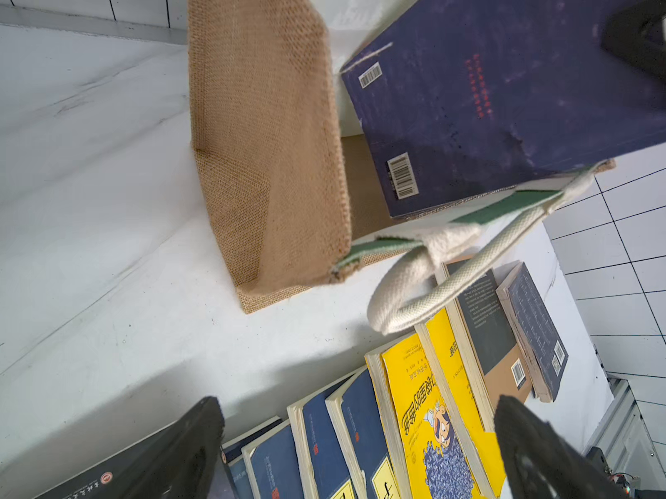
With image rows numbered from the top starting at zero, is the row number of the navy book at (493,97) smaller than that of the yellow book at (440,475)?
Yes
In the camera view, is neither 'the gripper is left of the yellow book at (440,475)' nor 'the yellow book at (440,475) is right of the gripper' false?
Yes
